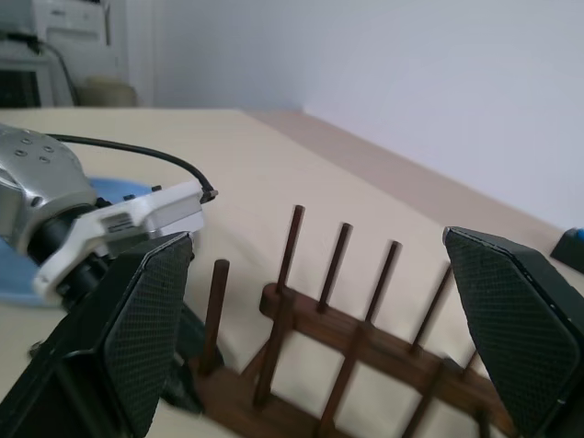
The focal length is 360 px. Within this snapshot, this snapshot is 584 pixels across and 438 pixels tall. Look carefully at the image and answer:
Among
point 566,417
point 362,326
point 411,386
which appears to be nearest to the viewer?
point 566,417

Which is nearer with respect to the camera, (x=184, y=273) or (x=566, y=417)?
(x=566, y=417)

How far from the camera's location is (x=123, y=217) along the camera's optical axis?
185mm

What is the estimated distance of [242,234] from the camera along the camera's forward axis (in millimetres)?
387

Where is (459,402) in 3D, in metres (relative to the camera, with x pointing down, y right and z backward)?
(0.122, 0.111, -0.238)

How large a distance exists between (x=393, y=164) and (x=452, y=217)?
205mm

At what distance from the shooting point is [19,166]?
0.197m

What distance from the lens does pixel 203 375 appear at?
206 mm

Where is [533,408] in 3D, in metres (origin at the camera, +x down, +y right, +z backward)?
(0.035, 0.045, -0.066)

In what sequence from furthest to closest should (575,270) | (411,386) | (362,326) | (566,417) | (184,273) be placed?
(575,270) > (411,386) > (362,326) > (184,273) > (566,417)

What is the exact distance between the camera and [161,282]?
0.259ft

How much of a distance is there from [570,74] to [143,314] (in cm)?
64.3

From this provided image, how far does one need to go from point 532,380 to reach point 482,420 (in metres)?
0.205

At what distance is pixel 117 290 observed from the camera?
0.219 feet

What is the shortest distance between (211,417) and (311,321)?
0.102m

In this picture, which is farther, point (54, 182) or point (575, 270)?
point (575, 270)

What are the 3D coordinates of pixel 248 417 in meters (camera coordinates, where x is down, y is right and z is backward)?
(0.108, -0.024, -0.195)

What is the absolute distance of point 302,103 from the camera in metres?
0.914

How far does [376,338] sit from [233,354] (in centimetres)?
10.4

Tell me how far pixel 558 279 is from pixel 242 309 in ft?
0.813

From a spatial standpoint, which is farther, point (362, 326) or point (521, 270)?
point (362, 326)

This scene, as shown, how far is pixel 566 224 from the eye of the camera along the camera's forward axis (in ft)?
1.820

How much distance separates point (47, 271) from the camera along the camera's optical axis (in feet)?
0.605
